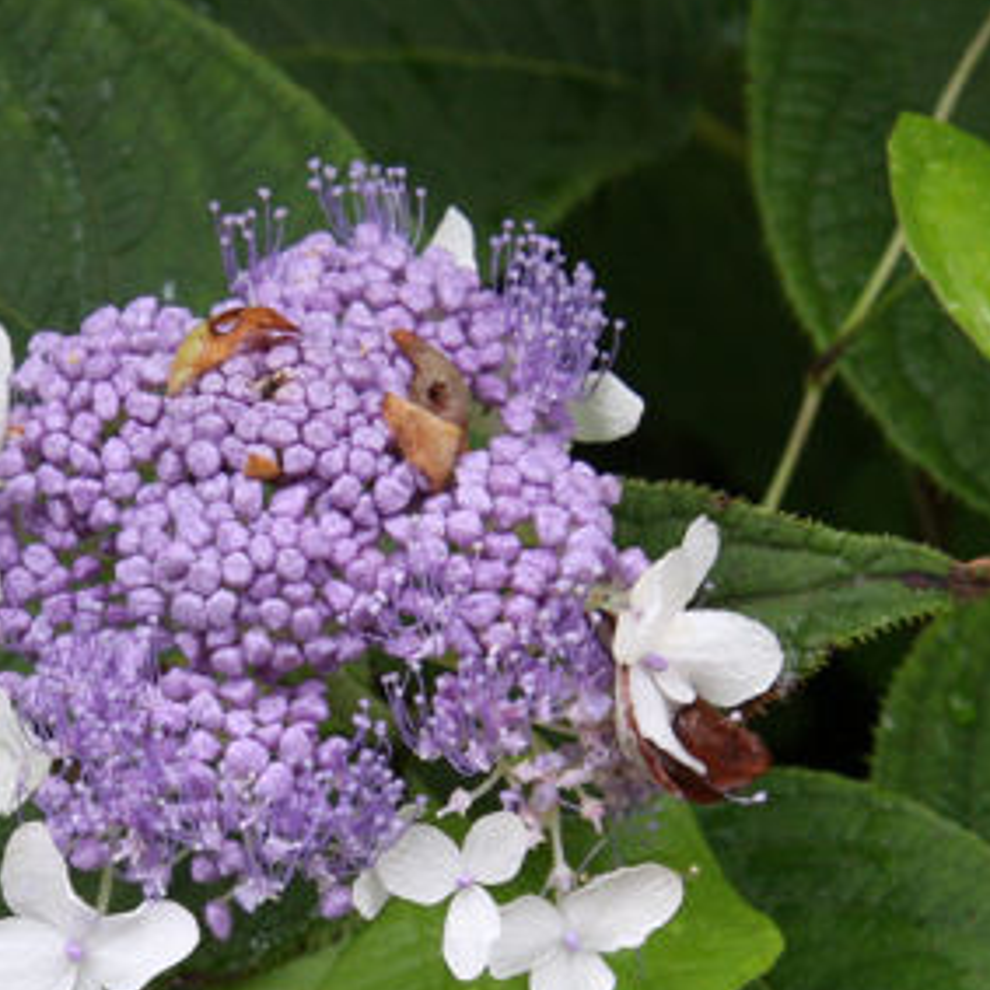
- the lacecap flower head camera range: 13.1 in
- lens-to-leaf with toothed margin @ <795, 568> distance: 13.5 in
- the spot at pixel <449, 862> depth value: 12.9 in
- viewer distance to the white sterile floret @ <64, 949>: 12.8 in
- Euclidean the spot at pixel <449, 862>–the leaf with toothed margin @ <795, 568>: 2.1 in
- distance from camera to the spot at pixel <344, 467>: 13.4 in
